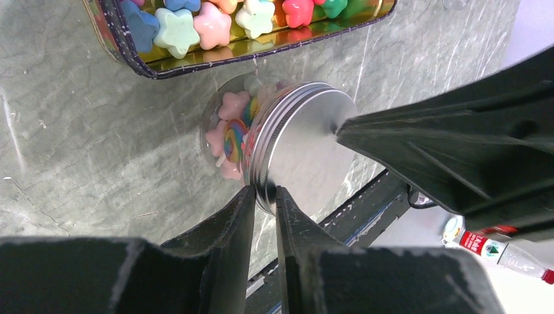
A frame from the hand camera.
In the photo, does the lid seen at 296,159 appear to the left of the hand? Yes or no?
no
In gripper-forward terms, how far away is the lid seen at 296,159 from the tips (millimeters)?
15 mm
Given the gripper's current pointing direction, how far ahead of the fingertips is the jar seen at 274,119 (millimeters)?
22 mm
